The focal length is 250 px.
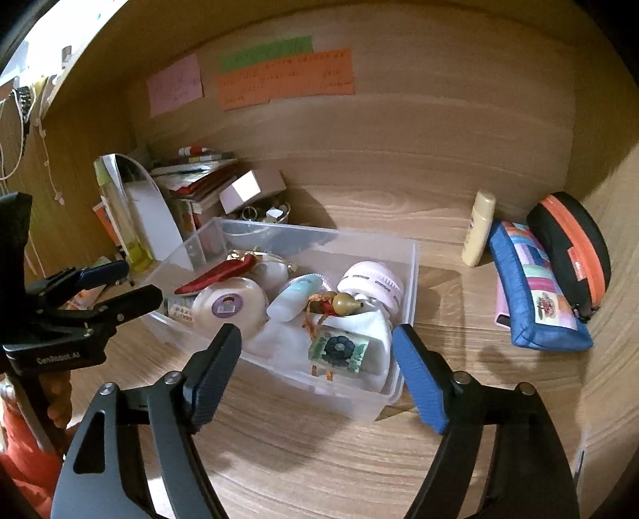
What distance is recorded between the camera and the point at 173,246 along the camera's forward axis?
32.4cm

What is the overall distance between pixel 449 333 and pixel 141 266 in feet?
1.536

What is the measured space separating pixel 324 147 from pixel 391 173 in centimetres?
9.5

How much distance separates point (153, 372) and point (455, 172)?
0.430 meters

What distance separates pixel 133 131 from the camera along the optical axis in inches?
13.94

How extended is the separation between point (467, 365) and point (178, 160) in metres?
0.484

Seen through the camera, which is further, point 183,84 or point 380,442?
point 183,84

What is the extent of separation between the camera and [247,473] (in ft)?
0.441

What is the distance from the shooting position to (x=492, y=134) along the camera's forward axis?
21.2 centimetres

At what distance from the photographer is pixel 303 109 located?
0.898ft

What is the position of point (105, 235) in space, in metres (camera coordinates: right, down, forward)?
(-0.403, -0.059, 0.339)

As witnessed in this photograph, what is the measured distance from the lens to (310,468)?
0.451ft

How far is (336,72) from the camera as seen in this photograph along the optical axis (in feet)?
0.759

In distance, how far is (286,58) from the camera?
0.231 meters

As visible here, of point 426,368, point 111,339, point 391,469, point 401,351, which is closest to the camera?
point 426,368

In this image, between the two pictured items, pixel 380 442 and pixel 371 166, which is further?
pixel 371 166

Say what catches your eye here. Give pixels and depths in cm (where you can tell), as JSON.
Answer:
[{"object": "clear plastic bin", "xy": [363, 399]}, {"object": "green flowered box", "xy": [340, 351], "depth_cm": 14.6}, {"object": "black-orange case", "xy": [571, 239]}, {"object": "blue pouch", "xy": [535, 288]}, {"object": "lotion tube", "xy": [477, 227], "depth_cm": 24.7}]

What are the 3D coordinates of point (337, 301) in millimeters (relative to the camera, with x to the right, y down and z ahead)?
(14, 23, 166)
